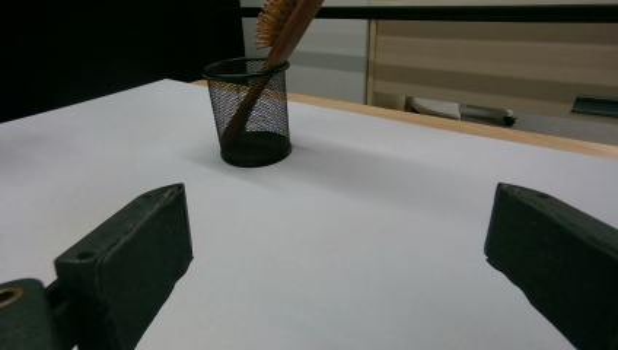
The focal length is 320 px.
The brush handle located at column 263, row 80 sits 11.8 in from the camera.
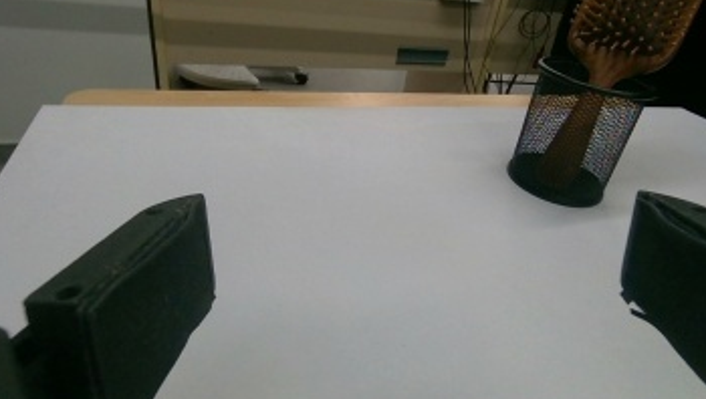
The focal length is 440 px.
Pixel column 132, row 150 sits 13.2 in from the camera.
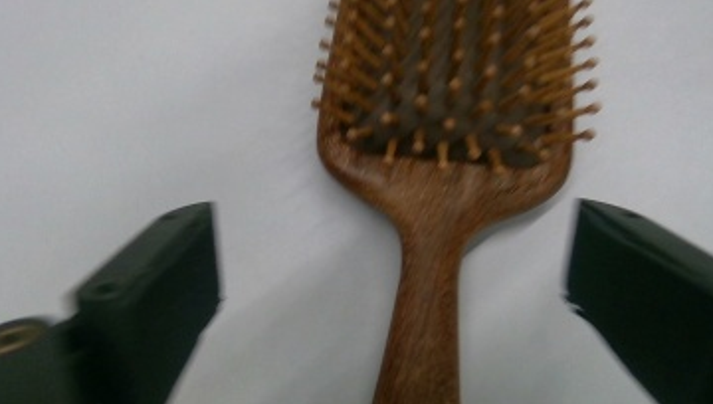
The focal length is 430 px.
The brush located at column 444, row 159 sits 5.1 in from the camera.
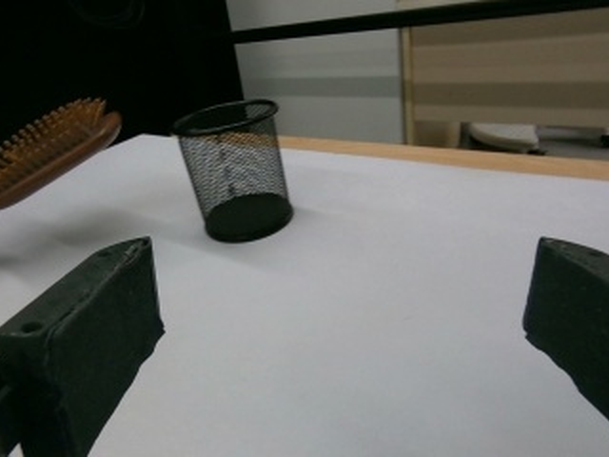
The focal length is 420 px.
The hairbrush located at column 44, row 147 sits 13.9 in from the camera.
